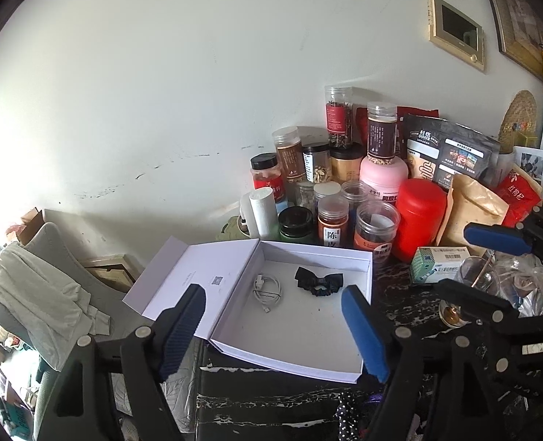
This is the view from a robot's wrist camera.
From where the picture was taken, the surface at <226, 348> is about 34.2 centimeters away.
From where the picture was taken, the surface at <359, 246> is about 46.4 centimeters away.
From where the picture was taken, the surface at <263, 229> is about 55.3 centimeters away.
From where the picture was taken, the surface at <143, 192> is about 66.1 centimeters away.
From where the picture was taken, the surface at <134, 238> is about 77.9 centimeters away.
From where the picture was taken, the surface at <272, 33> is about 40.2 centimeters away.
